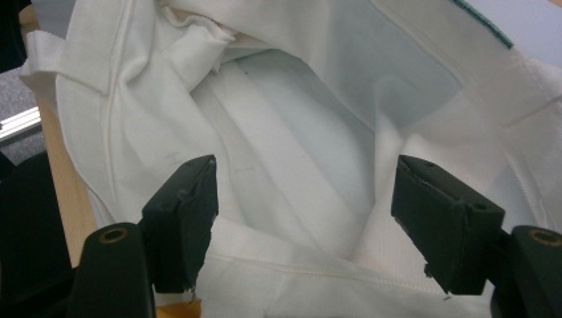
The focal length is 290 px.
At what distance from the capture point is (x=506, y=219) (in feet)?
0.452

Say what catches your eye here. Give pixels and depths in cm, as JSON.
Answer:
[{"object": "white tote bag", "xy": [285, 133], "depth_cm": 24.5}]

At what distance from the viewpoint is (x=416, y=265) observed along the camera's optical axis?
0.141 metres

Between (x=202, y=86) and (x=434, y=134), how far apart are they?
202mm

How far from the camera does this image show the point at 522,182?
13.7 centimetres

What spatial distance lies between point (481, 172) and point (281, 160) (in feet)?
0.436

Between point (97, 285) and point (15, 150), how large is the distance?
55.92 inches

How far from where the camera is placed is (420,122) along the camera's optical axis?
19.9 cm

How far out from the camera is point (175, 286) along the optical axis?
0.072 metres

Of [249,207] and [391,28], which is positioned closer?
[391,28]

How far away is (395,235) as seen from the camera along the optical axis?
153 millimetres

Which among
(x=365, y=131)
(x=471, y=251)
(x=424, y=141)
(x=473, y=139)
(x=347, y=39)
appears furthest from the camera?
(x=365, y=131)

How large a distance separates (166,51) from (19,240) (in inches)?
11.37

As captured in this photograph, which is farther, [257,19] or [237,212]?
[257,19]

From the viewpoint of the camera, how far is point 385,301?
0.365 feet

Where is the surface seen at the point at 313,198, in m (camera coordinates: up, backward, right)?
(-0.029, -0.215, 0.025)

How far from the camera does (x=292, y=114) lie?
0.835 feet

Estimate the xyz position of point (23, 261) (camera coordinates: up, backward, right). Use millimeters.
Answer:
(-112, -313, -281)
